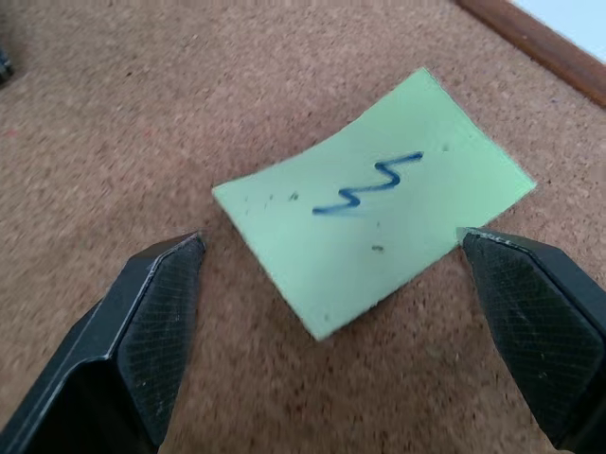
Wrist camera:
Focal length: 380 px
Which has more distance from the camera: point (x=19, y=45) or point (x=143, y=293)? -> Comparing point (x=19, y=45) and point (x=143, y=293), the more distant object is point (x=19, y=45).
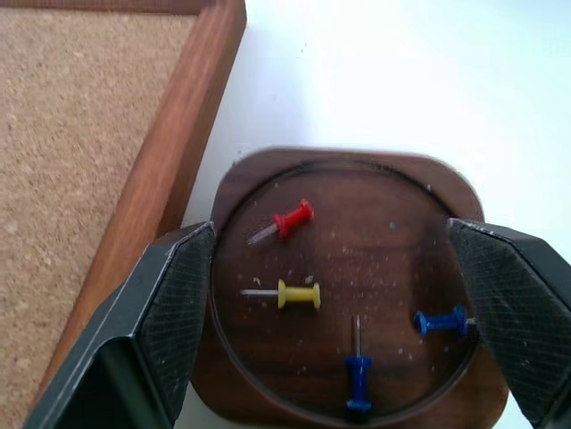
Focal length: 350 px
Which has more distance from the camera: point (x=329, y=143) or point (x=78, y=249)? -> Comparing point (x=329, y=143) and point (x=78, y=249), the more distant object is point (x=329, y=143).
